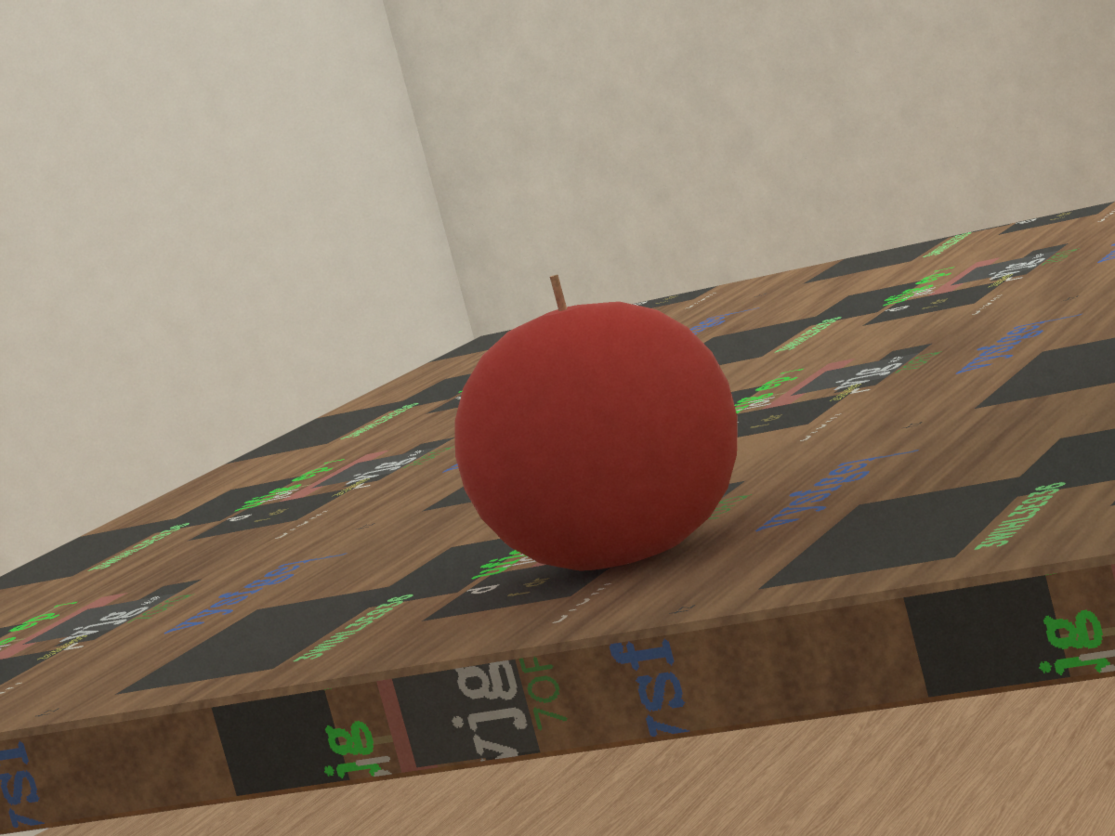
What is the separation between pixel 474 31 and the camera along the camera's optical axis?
467.0 centimetres

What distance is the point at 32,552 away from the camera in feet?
13.581

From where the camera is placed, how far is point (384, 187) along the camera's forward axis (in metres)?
4.727

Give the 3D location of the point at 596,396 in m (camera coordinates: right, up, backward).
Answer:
(0.011, 0.006, -0.841)

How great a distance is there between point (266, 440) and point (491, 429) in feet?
11.992

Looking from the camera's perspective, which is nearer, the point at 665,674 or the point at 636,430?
the point at 665,674

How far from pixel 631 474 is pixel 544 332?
0.049 m

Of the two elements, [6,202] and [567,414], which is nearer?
[567,414]

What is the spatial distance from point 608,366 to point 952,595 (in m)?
0.138

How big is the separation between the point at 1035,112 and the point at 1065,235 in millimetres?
2797

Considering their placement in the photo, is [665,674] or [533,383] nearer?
[665,674]

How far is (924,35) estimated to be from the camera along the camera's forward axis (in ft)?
13.701

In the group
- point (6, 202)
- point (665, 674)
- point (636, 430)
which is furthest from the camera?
point (6, 202)

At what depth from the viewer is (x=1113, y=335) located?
1050mm

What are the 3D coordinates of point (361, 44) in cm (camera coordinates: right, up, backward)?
(-30.1, 57.5, -472.3)

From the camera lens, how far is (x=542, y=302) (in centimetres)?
473.4

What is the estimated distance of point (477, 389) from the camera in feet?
2.826

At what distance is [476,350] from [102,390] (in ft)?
9.206

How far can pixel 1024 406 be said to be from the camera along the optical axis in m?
0.961

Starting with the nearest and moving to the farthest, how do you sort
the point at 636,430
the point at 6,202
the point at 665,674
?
the point at 665,674
the point at 636,430
the point at 6,202

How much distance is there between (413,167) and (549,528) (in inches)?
155.85

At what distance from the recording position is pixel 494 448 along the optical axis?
851 millimetres

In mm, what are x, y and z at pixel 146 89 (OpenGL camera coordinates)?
(-587, 469, -4382)
